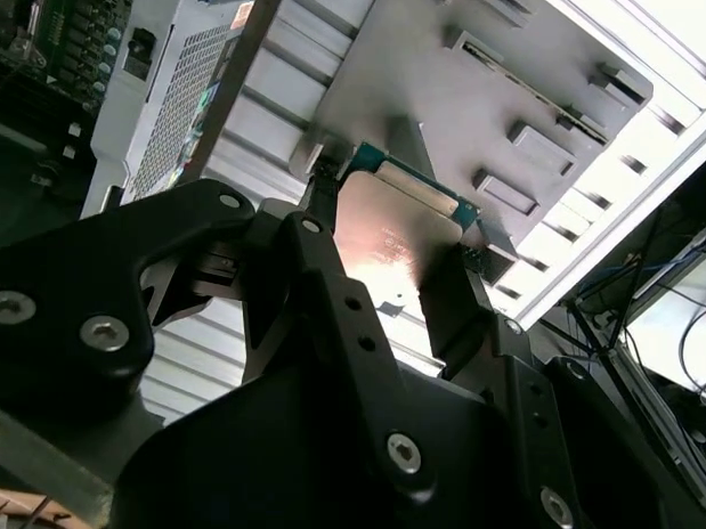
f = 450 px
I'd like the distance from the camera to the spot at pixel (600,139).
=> 13.5 inches.
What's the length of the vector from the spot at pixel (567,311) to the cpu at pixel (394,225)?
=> 55.0 inches.
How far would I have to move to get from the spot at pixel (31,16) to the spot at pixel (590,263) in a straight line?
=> 19.6 inches.
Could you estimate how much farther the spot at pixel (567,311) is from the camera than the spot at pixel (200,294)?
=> 50.0 inches.
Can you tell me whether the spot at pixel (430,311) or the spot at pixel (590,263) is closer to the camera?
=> The spot at pixel (430,311).
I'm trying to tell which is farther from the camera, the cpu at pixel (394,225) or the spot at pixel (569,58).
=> The spot at pixel (569,58).
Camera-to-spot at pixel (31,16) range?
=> 12.1 inches.
